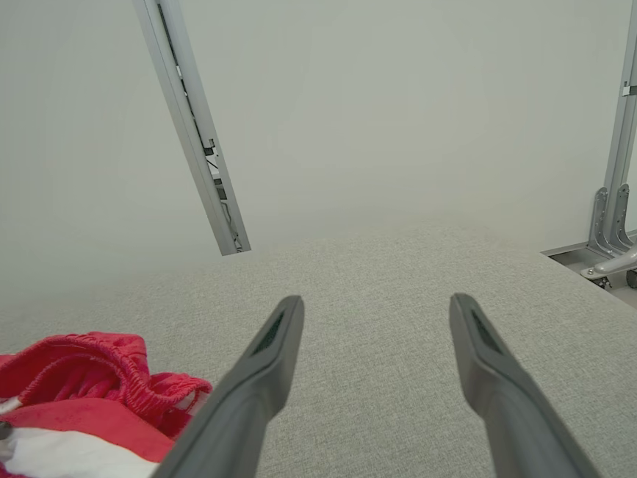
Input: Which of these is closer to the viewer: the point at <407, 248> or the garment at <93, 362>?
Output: the garment at <93, 362>
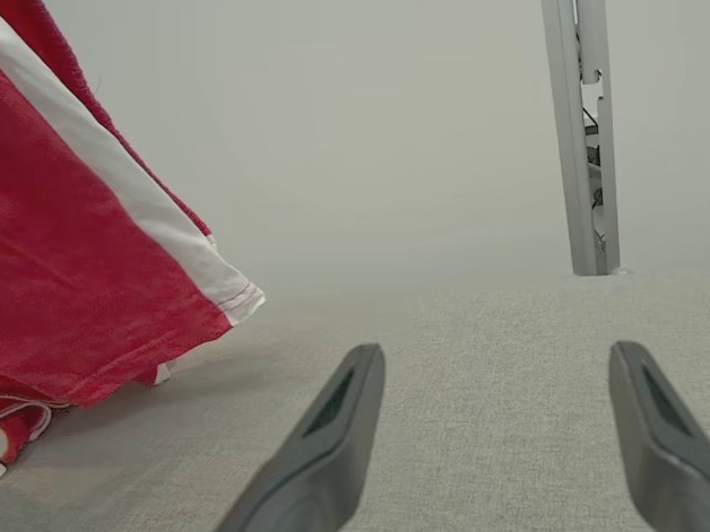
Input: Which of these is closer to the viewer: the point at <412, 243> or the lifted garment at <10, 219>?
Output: the lifted garment at <10, 219>
